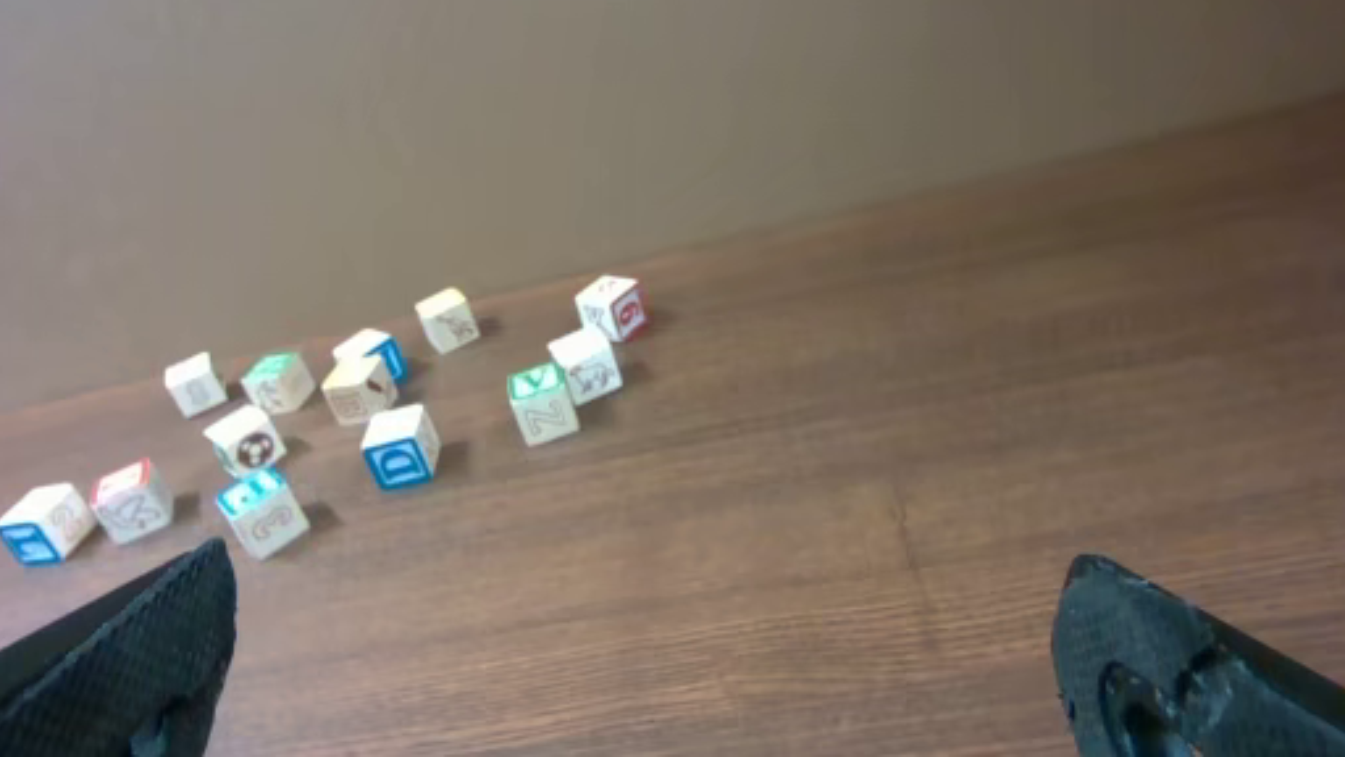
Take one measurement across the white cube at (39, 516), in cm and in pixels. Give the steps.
True size ≈ 4.0 cm
Edges: (24, 497), (69, 551)
Size in pixels = √((69 − 24)² + (551 − 497)²) = 70 px
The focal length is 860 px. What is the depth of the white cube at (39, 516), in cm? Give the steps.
Depth = focal length × true size ÷ size in pixels = 860 × 4.0 ÷ 70 = 49.1 cm
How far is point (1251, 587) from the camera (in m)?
0.277
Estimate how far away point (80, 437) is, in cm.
61.6
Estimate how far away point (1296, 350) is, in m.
0.371
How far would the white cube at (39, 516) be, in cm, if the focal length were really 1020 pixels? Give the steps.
Depth = focal length × true size ÷ size in pixels = 1020 × 4.0 ÷ 70 = 58.3 cm
